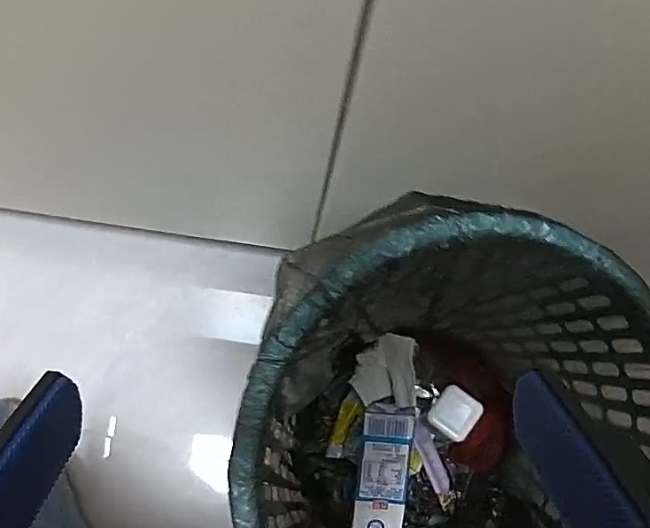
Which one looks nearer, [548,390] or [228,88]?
[548,390]

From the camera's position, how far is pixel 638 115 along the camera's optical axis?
17.5 centimetres

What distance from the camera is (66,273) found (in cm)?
49.4

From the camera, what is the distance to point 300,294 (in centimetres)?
25.7

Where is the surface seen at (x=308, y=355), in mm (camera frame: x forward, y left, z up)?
(306, 9, -52)

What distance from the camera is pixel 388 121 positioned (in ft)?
0.695

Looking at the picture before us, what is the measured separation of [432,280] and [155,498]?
0.329 meters

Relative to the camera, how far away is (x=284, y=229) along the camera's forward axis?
360 millimetres

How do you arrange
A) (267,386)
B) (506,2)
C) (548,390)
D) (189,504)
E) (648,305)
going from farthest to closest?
(189,504)
(648,305)
(267,386)
(506,2)
(548,390)

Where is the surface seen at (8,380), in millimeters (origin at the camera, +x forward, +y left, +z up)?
(466, 310, -120)

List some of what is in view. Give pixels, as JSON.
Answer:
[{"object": "mesh bin", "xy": [610, 305]}]

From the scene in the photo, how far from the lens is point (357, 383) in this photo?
0.456m

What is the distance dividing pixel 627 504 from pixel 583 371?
0.307 metres

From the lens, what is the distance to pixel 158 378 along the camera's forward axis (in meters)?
0.483

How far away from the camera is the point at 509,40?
15.2 cm

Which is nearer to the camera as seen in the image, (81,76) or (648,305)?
(81,76)

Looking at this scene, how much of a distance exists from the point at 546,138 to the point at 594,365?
0.645ft

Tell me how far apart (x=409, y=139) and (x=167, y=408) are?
1.192 feet
